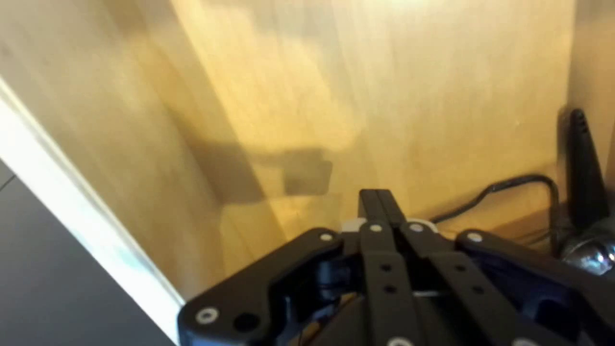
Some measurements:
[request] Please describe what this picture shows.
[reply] The picture shows a black gripper over a light-coloured wooden surface bordered by a bright edge on the left, with a black cable and a dark tapered object on the right.
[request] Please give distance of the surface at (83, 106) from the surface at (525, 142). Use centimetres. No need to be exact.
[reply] 23 cm
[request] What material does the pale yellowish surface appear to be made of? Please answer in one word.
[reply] Wood
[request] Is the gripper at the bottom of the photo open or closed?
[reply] The gripper appears to be closed.
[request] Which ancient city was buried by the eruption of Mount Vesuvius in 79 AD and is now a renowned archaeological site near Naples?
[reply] The city was Pompeii.
